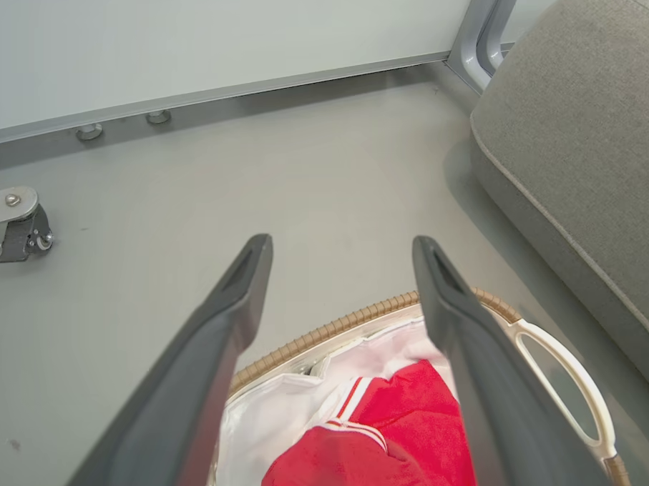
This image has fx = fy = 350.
Checking the surface at x=64, y=57 against the surface at x=68, y=460, the farther from the camera turns out to be the surface at x=64, y=57.
For the surface at x=612, y=237 versus the surface at x=214, y=254, closer to the camera is the surface at x=612, y=237.
The scene depth at the surface at x=329, y=230 is 49.5cm.
The z-distance from the camera to the surface at x=549, y=88 is 35.4cm.
